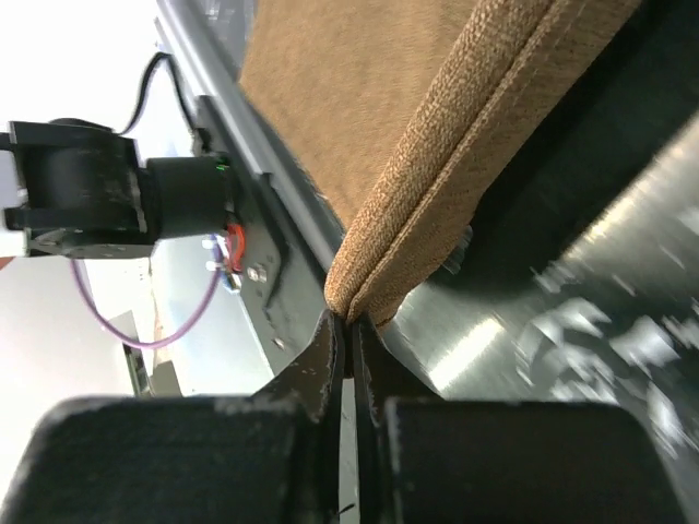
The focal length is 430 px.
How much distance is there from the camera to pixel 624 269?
0.118m

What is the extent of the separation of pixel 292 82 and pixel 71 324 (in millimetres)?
1915

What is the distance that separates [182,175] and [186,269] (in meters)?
0.284

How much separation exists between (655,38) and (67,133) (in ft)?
1.003

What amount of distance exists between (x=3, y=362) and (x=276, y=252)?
6.039 feet

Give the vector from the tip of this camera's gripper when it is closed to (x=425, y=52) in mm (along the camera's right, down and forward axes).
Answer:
(29, -102, 15)

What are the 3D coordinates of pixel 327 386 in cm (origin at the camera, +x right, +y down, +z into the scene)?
(-0.5, 2.3, 8.2)

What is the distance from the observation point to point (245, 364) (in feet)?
1.359

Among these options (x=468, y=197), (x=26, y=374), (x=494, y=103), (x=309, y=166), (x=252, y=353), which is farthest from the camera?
(x=26, y=374)

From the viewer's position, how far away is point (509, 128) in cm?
11.2

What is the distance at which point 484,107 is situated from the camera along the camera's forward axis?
10.4cm

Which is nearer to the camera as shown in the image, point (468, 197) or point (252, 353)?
point (468, 197)

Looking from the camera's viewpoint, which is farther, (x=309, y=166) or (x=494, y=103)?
(x=309, y=166)

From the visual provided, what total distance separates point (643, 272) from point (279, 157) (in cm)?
23.5

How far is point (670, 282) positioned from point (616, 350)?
1.00 inches

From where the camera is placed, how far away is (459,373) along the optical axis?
0.585 feet

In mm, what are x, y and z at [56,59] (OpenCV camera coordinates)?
(-356, -248, 505)

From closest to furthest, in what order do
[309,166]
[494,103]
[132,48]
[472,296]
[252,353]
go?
[494,103] < [472,296] < [309,166] < [252,353] < [132,48]

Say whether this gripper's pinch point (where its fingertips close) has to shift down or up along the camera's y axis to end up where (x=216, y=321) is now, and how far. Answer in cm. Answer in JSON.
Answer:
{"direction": "down", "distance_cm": 4.2}

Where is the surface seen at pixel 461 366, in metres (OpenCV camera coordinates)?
(0.044, 0.041, 0.176)

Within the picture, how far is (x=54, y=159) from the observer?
0.262 m

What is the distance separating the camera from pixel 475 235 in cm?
15.9

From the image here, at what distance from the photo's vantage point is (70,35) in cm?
49.3

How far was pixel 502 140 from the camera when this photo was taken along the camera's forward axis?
115 millimetres

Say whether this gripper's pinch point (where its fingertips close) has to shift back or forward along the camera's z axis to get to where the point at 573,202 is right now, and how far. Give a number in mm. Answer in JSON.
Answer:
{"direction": "back", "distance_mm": 22}

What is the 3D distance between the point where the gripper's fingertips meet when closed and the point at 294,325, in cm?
15.8

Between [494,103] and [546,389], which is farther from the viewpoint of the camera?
[546,389]
